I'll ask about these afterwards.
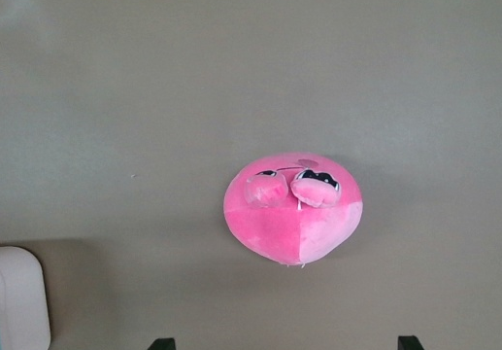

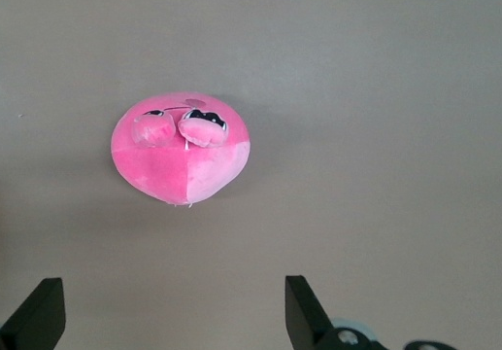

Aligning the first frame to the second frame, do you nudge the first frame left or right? left
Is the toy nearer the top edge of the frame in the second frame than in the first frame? yes
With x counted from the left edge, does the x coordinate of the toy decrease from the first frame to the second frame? yes
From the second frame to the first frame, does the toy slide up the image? no
